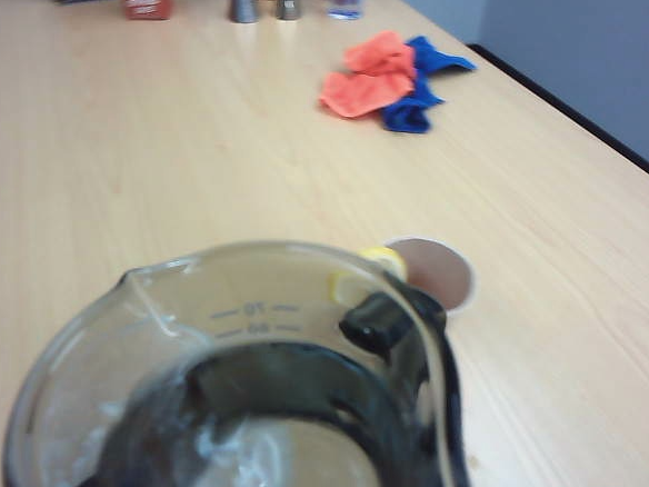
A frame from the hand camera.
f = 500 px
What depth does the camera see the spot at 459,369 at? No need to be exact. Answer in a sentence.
The picture puts the spot at 459,369 at a depth of 0.41m.

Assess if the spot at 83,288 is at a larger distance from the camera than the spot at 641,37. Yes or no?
no

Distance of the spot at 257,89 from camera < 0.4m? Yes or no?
no

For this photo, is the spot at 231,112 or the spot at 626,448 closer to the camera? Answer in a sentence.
The nearer to the camera, of the spot at 231,112 and the spot at 626,448, is the spot at 626,448.

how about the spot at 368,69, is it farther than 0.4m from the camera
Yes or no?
yes

